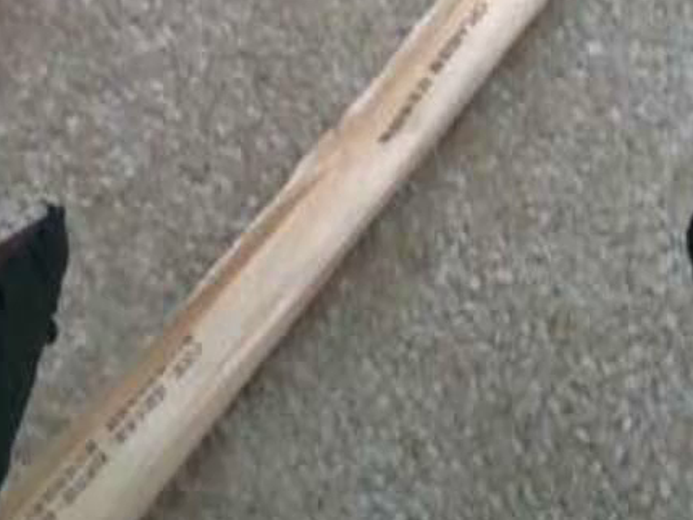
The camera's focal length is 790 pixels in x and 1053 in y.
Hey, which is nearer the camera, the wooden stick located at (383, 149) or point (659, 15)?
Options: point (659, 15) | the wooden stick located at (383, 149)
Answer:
the wooden stick located at (383, 149)
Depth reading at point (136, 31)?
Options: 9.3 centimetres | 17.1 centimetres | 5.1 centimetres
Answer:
17.1 centimetres
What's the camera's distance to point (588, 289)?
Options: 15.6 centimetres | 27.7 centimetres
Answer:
15.6 centimetres
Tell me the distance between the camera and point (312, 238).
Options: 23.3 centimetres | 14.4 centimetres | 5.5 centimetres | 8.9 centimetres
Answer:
14.4 centimetres
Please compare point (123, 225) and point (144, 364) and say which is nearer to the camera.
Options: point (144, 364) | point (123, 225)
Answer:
point (144, 364)
